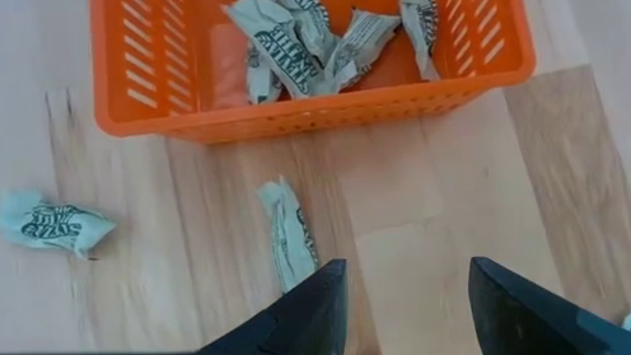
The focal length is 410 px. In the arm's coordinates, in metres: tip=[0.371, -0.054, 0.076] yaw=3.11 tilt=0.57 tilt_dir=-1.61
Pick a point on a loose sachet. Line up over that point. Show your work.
Loose sachet: pixel (288, 232)
Going straight down, the gripper lands at: (397, 285)
Offset right in the image ≈ -0.048 m
Offset up in the image ≈ 0.023 m
Image right, in the arm's axes = (cos(yaw), sin(yaw)) = (cos(3.11), sin(3.11)) = (-1.000, 0.032)
Image up, in the arm's axes = (-sin(yaw), cos(yaw)) = (-0.032, -1.000)
Move = offset right × image right + offset up × image up = -0.048 × (-1.000, 0.032) + 0.023 × (-0.032, -1.000) = (0.047, -0.025) m
New position = tip + move = (0.371, -0.054) + (0.047, -0.025) = (0.418, -0.079) m
Distance to move = √(0.047² + (-0.025)²) = 0.053 m
Lined up before moving (within 0.02 m)? 0.053 ≥ 0.02, so no
